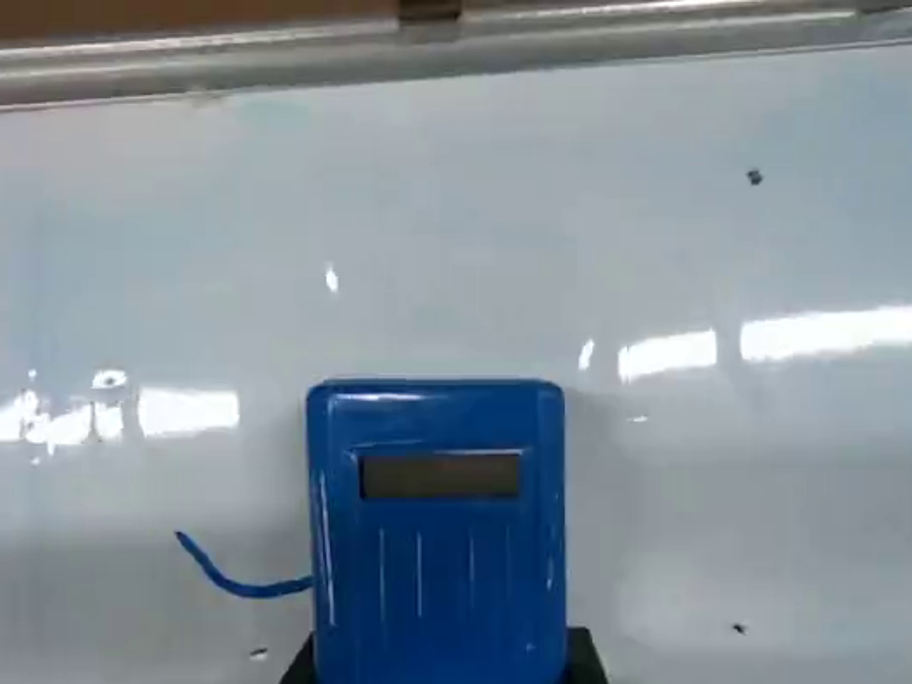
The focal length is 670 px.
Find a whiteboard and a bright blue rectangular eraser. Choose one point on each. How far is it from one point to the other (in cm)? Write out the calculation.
Whiteboard: at (767, 263), depth ≈ 17.0 cm
Bright blue rectangular eraser: at (437, 475), depth ≈ 12.3 cm
Gap in the image plane ≈ 9.5 cm
Depth gap = 17.0 - 12.3 = 4.7 cm
Total distance = √(gap in the image plane² + depth gap²) = √(9.5² + 4.7²) = 10.6 cm
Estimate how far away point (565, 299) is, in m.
0.170
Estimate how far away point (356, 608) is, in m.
0.124
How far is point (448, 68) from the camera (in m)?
0.174
